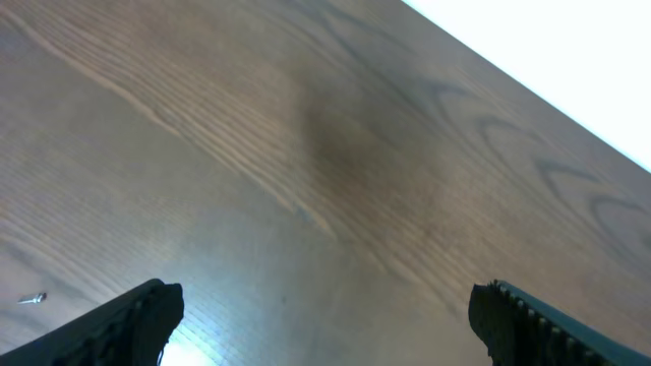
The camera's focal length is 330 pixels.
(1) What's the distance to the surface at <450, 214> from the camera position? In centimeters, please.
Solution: around 43 centimeters
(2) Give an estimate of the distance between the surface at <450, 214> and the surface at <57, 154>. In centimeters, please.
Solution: around 47 centimeters
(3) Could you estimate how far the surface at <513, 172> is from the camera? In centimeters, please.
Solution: around 46 centimeters
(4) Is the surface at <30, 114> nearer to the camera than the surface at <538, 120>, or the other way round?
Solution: the surface at <30, 114>
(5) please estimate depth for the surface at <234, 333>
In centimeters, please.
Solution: around 36 centimeters
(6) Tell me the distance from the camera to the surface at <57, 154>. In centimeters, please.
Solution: around 36 centimeters
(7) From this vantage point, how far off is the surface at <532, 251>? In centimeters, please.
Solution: around 44 centimeters
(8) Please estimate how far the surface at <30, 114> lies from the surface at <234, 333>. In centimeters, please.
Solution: around 34 centimeters
